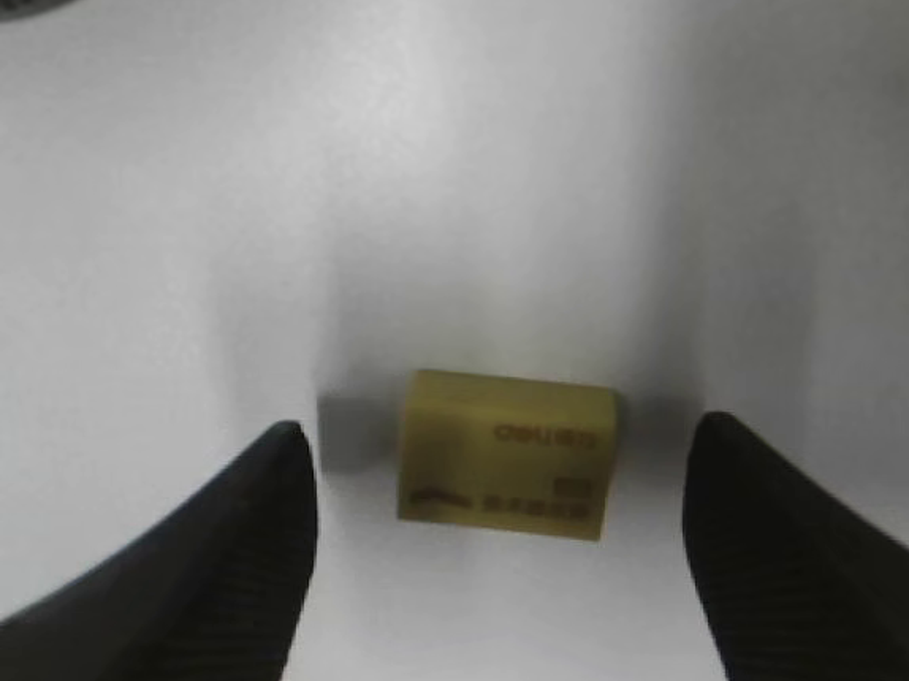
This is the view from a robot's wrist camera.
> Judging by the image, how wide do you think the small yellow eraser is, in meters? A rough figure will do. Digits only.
0.03
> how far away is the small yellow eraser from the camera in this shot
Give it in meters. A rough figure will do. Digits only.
0.11
